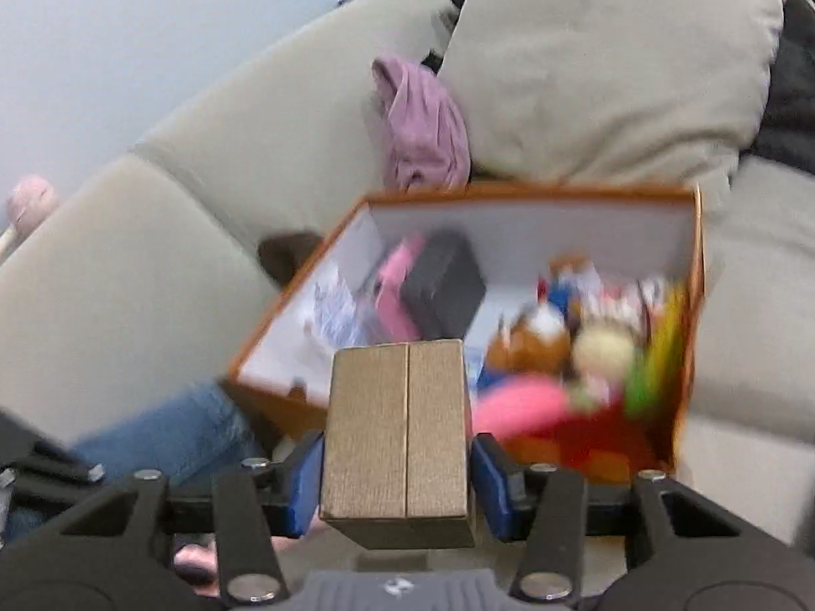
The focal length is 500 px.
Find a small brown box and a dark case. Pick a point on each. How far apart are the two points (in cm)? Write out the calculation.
Small brown box: pixel (396, 430), depth ~ 12.3 cm
Dark case: pixel (441, 295), depth ~ 40.3 cm
Offset in the image plane ~ 6.5 cm
Depth offset = 40.3 - 12.3 = 28.0 cm
Distance = sqrt(offset in the image plane**2 + depth offset**2) = sqrt(6.5**2 + 28.0**2) = 28.7 cm
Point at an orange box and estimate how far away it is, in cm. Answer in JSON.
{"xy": [636, 232], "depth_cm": 33.7}
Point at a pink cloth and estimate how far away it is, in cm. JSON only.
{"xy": [426, 127], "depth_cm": 56.5}
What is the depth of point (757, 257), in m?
0.364
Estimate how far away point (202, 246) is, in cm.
51.3
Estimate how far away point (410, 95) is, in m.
0.569
